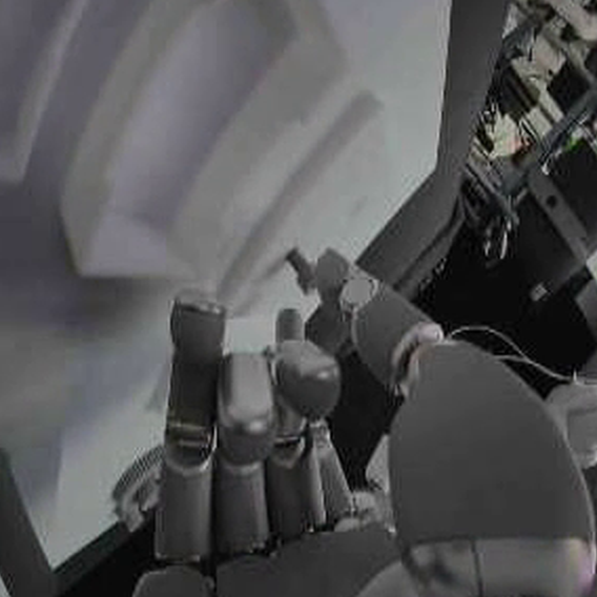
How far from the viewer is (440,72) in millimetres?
121

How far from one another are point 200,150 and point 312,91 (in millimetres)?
39

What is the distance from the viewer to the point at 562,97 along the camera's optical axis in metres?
0.76

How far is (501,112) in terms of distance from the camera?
0.82 m

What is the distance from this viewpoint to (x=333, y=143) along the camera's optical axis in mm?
114

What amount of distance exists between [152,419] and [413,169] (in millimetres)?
229

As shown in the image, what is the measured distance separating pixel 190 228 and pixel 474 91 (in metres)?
0.21

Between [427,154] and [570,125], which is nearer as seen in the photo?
[427,154]

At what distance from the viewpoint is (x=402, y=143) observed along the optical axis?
0.16 metres

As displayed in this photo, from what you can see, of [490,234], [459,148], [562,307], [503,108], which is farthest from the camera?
[562,307]

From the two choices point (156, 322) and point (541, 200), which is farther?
point (541, 200)

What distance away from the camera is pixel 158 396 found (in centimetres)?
15.1

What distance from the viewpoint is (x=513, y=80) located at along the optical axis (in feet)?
2.39

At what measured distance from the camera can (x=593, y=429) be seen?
25.9 cm

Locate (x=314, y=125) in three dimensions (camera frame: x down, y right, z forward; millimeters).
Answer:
(-52, 4, 99)

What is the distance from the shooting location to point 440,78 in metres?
0.12

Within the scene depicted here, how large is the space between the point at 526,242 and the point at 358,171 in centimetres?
111.1

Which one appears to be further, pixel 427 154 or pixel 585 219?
pixel 585 219

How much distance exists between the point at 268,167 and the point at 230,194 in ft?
0.05

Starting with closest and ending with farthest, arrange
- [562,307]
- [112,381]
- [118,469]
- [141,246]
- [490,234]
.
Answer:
[141,246], [112,381], [118,469], [490,234], [562,307]

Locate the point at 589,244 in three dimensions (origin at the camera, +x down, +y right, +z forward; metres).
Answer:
(-0.210, 0.993, 0.642)

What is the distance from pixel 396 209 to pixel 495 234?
106.0 centimetres

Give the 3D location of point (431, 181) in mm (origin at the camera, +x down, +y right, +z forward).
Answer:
(-102, 133, 265)
